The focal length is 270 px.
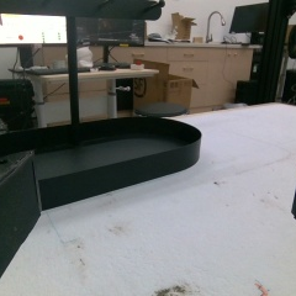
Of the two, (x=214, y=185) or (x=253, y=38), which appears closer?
(x=214, y=185)

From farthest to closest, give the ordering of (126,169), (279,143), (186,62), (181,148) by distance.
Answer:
1. (186,62)
2. (279,143)
3. (181,148)
4. (126,169)

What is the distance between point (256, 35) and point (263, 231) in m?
3.812

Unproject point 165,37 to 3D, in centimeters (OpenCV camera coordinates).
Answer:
(20.0, -125.3, 304.1)

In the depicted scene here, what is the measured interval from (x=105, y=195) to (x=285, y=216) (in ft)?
0.535

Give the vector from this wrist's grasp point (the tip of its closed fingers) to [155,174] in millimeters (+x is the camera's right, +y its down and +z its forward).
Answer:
(3, 22, 182)

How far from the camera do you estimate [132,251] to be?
18.9 centimetres

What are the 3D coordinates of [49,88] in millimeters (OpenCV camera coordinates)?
(-907, -552, 2442)

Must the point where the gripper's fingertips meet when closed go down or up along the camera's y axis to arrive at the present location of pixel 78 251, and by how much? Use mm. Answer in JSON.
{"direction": "down", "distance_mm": 66}

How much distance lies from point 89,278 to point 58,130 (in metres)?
0.249

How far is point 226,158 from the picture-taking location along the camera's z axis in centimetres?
35.6

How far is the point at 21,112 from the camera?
8.491 ft

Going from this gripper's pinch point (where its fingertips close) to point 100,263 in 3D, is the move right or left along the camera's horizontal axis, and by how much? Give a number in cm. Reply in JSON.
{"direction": "left", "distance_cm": 3.8}

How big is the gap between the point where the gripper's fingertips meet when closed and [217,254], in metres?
0.109

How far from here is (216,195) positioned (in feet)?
0.872

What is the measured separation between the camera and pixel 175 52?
289.8 centimetres

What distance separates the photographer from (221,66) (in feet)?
10.745

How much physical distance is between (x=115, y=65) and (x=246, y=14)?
2177 millimetres

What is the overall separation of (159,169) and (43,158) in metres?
0.154

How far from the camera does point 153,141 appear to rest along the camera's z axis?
414 mm

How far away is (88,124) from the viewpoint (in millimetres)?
398

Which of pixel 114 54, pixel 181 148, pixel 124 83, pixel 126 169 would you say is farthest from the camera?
pixel 124 83

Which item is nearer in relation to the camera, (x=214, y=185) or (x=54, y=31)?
(x=214, y=185)

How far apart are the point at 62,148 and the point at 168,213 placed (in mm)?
203

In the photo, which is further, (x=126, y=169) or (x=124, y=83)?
(x=124, y=83)

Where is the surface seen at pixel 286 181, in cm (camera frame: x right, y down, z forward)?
(15.1, 3.7, 29.6)

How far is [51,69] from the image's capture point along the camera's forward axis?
4.987ft
